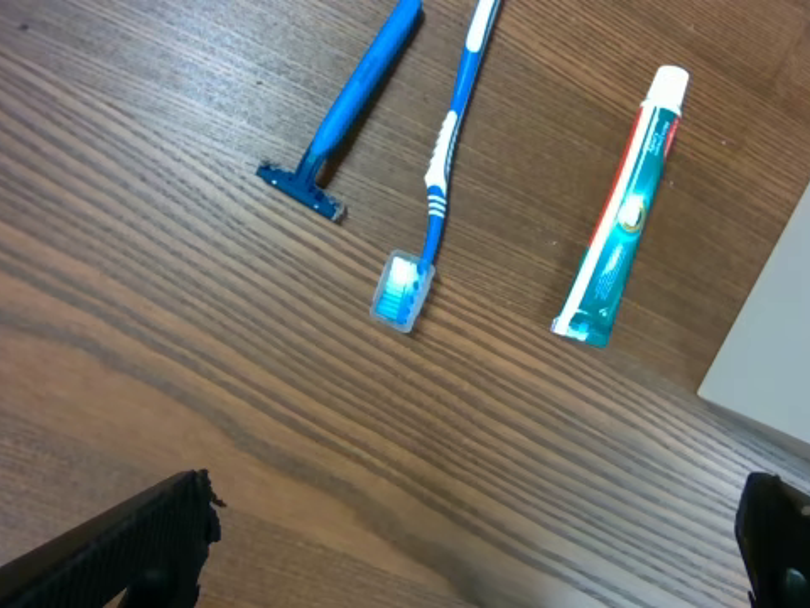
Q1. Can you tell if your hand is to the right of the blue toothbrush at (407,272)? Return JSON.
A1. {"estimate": true}

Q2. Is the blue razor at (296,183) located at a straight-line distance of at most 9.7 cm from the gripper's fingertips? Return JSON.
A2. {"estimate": false}

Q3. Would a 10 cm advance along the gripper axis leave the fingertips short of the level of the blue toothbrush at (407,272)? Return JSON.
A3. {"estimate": true}

